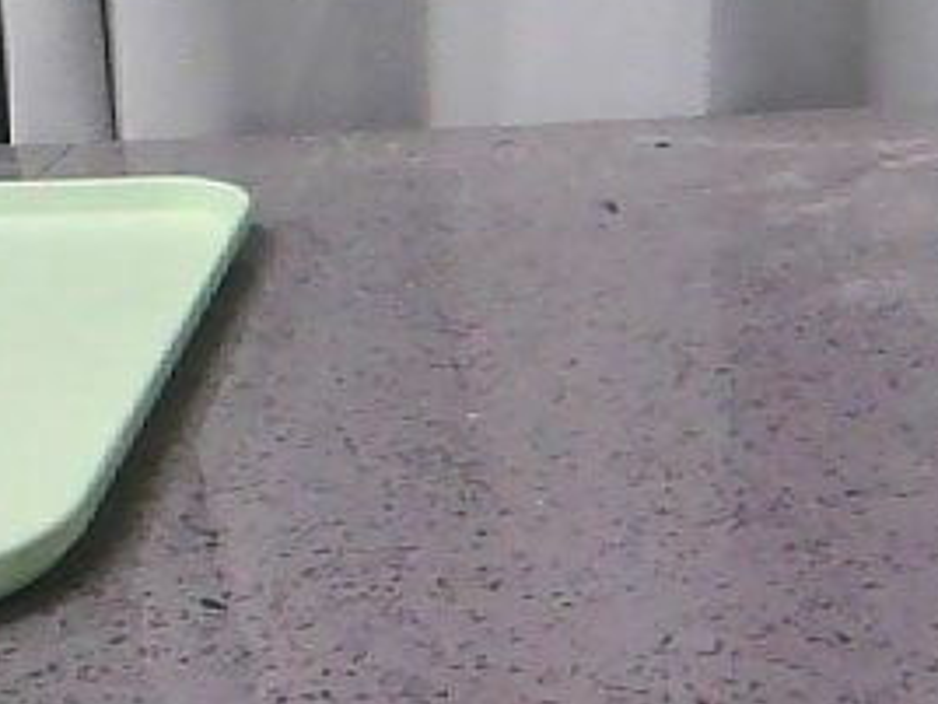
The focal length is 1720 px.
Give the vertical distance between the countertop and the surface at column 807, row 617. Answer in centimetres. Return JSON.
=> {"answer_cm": 0.0}
